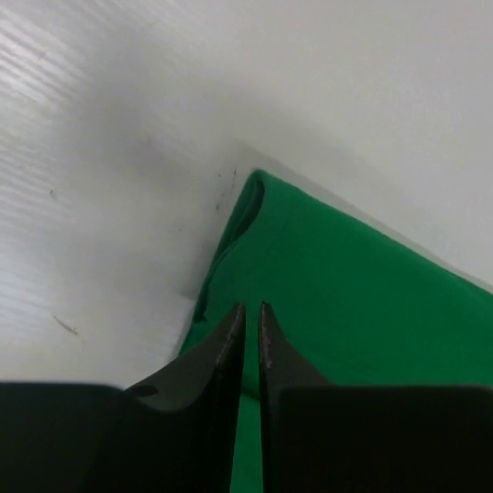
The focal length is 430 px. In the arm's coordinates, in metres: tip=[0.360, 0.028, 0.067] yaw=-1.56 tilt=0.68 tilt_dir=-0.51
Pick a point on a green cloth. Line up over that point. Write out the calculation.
Green cloth: at (367, 307)
Going straight down, the gripper lands at: (212, 266)
Error right in the picture ≈ 0.088 m
Error up in the picture ≈ -0.034 m
Picture right, in the arm's axes = (cos(yaw), sin(yaw)) = (cos(-1.56), sin(-1.56)) = (0.011, -1.000)
Picture up, in the arm's axes = (-sin(yaw), cos(yaw)) = (1.000, 0.011)
Move = error right * picture right + error up * picture up = 0.088 * (0.011, -1.000) + (-0.034) * (1.000, 0.011) = (-0.033, -0.088) m
Target = tip + move = (0.360, 0.028) + (-0.033, -0.088) = (0.327, -0.060) m
Distance to move = sqrt((-0.033)^2 + (-0.088)^2) = 0.094 m
Lined up to begin with (within 0.02 m)? 0.094 >= 0.02, so no
